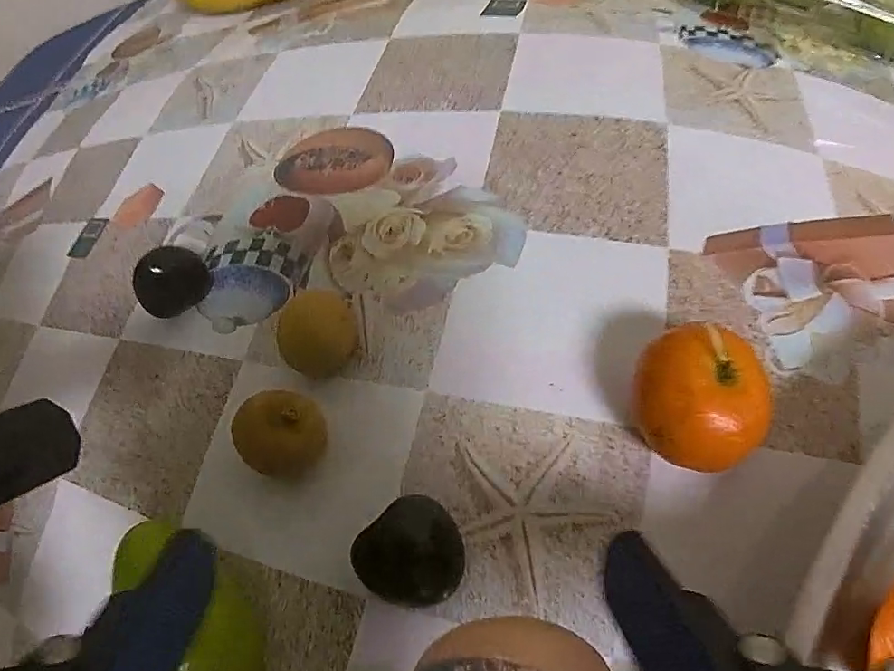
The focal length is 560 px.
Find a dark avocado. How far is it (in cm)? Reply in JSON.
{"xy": [409, 551], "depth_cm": 12.4}
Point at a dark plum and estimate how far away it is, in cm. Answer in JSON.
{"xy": [172, 282], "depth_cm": 18.5}
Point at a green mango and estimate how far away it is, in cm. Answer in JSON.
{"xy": [217, 639], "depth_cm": 11.9}
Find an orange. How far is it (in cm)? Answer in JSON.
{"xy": [701, 397], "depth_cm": 11.3}
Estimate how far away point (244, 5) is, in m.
0.311
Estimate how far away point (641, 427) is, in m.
0.129
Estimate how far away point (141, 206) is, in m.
0.240
